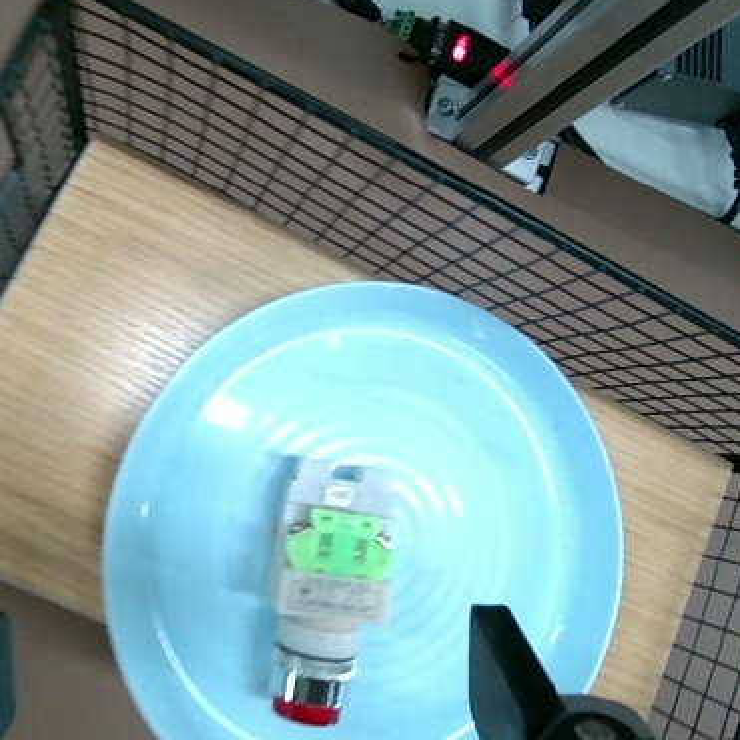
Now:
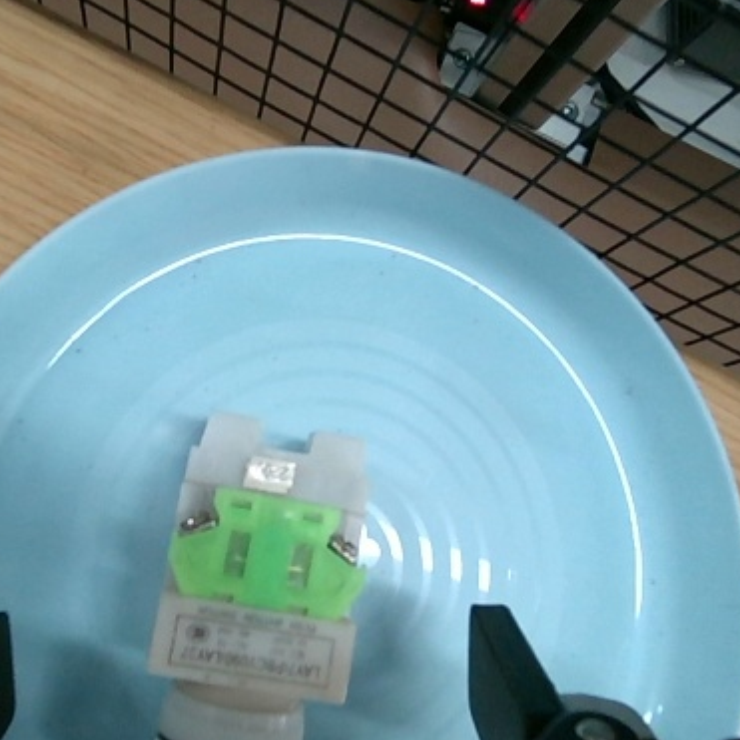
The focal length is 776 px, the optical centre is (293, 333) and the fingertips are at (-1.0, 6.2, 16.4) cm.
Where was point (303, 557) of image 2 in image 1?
[362, 546]
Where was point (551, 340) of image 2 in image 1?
[508, 395]
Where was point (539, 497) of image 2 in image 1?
[497, 495]
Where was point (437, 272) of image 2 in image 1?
[436, 352]
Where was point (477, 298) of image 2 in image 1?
[461, 368]
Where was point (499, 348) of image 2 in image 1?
[474, 400]
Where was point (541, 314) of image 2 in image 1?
[502, 378]
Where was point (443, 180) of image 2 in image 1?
[443, 297]
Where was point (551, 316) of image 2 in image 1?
[508, 380]
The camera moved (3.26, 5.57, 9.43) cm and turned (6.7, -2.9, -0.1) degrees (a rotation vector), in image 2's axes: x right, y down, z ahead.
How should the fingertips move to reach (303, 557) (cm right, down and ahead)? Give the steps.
Same point in image 1: (362, 546)
Lens distortion: small
Without the rotation = (362, 546) rotated by (-6.7, 2.9, 0.1) degrees = (405, 649)
Disparity in x = 405 − 303 = 102 px
Pixels from centre = 405 − 293 = 112 px
Depth = (focal length × move right − pixels from centre × move ahead) ÷ disparity = (776 × 3.26 − 112 × 9.43) ÷ 102 = (2529.76 − 1056.16) ÷ 102 = 1473.6 ÷ 102 = 14.4 cm
Right of the camera = (x − centre x) × depth ÷ focal length = (303 − 293) × 14.4 ÷ 776 = 0.2 cm
Down from the camera = (y − centre y) × depth ÷ focal length = (557 − 333) × 14.4 ÷ 776 = 4.2 cm
From the fingertips = (right, down, depth) − fingertips = (0.2, 4.2, 14.4) − (-1.0, 6.2, 16.4) = (1.2, -2.0, -2.0) cm
Is that point where the fingertips would close? no
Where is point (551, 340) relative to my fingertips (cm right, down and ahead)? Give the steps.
Same point in image 1: (508, 395)
Lens distortion: small
Without the rotation = (508, 395) rotated by (-6.7, 2.9, 0.1) degrees = (555, 490)
Disparity in y = 490 − 340 = 150 px
Pixels from centre = 490 − 333 = 157 px
Depth = (focal length × move down − pixels from centre × move ahead) ÷ disparity = (776 × 5.57 − 157 × 9.43) ÷ 150 = (4322.32 − 1480.51) ÷ 150 = 2841.81 ÷ 150 = 18.9 cm
Right of the camera = (x − centre x) × depth ÷ focal length = (551 − 293) × 18.9 ÷ 776 = 6.3 cm
Down from the camera = (y − centre y) × depth ÷ focal length = (340 − 333) × 18.9 ÷ 776 = 0.2 cm
From the fingertips = (right, down, depth) − fingertips = (6.3, 0.2, 18.9) − (-1.0, 6.2, 16.4) = (7.3, -6.0, 2.5) cm
Is that point where the fingertips would close? no
